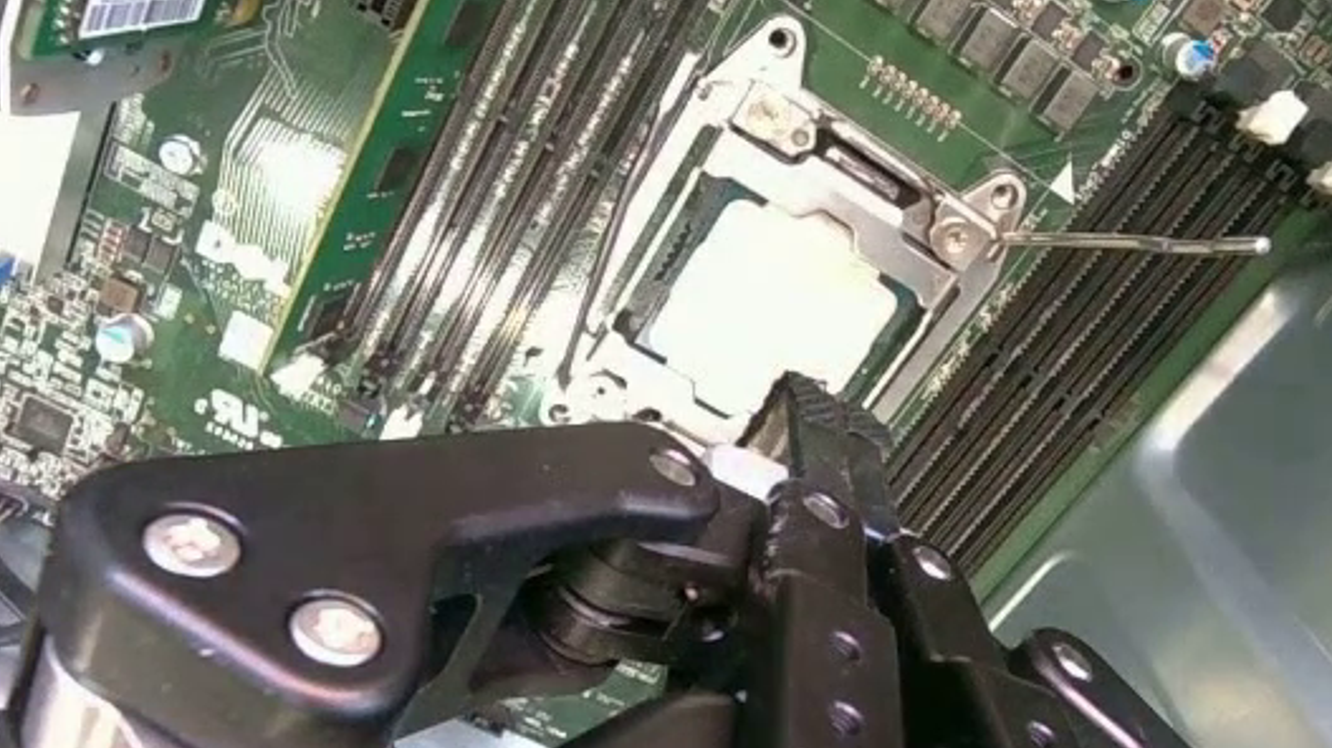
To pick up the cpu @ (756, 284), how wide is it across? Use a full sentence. A gripper closing on the cpu @ (756, 284) needs an opening of about 0.043 m.
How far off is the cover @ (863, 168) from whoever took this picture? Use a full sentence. The distance between the camera and the cover @ (863, 168) comes out to 0.204 m.
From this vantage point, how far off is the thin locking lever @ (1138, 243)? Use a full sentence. The camera is separated from the thin locking lever @ (1138, 243) by 0.212 m.
